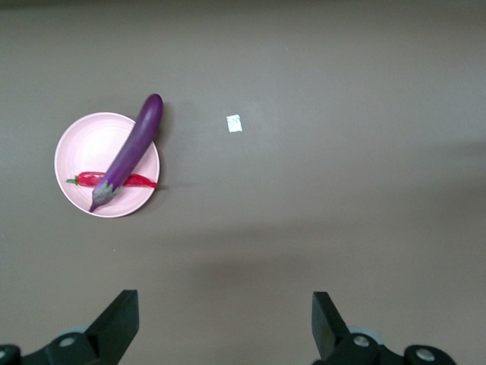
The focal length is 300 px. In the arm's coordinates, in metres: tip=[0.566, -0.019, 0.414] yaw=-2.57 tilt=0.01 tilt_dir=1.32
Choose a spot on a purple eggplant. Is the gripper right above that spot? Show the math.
Purple eggplant: at (142, 134)
Spot straight below the gripper: (242, 196)
Gap right in the picture: about -0.172 m
Gap up in the picture: about 0.120 m
Picture right, in the arm's axes = (cos(yaw), sin(yaw)) = (cos(-2.57), sin(-2.57)) = (-0.841, -0.541)
Picture up, in the arm's axes = (-sin(yaw), cos(yaw)) = (0.541, -0.841)
Move = gap right * picture right + gap up * picture up = -0.172 * (-0.841, -0.541) + 0.120 * (0.541, -0.841) = (0.210, -0.008) m
Goal = tip + move = (0.566, -0.019) + (0.210, -0.008) = (0.776, -0.027) m
Length of the move = sqrt(0.210^2 + (-0.008)^2) = 0.210 m
Lined up (within 0.02 m)? 0.210 >= 0.02, so no
